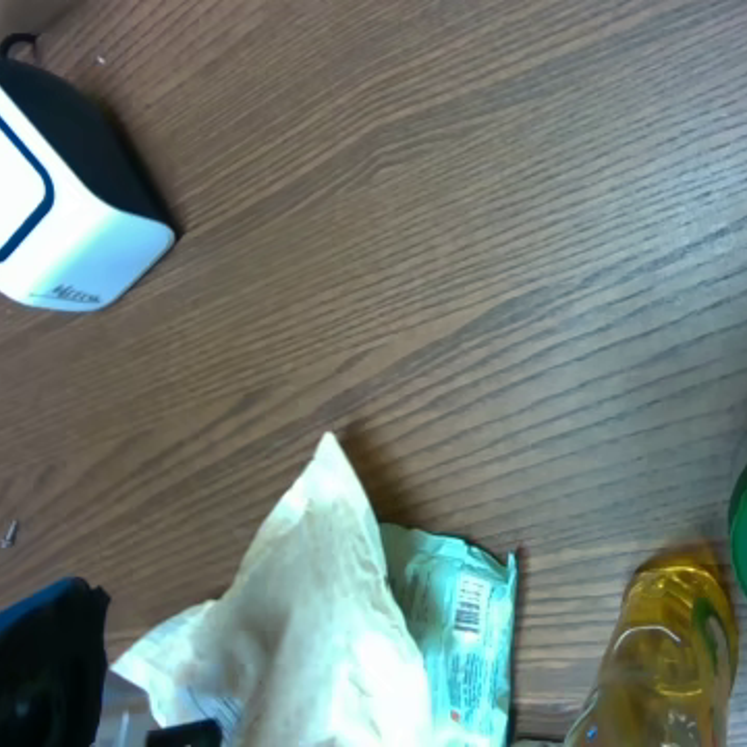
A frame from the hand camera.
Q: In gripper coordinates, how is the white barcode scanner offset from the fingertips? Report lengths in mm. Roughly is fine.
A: Left by 225 mm, then up by 32 mm, then forward by 268 mm
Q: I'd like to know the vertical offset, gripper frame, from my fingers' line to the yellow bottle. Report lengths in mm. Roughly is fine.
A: Down by 111 mm
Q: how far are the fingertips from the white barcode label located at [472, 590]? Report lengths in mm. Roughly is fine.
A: 226 mm
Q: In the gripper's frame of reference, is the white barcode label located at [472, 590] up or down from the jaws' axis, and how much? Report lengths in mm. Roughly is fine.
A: Down by 150 mm
